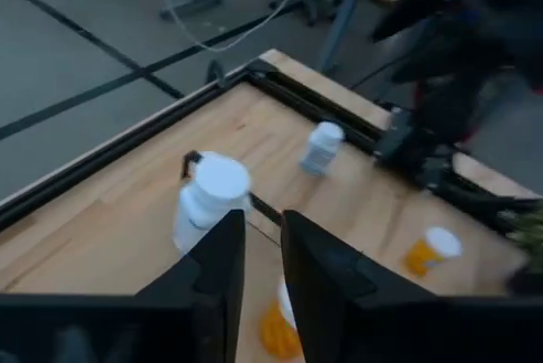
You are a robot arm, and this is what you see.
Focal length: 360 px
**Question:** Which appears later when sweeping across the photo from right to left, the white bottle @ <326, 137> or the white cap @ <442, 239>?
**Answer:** The white bottle.

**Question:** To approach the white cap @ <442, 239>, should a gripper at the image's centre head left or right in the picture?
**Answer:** Right.

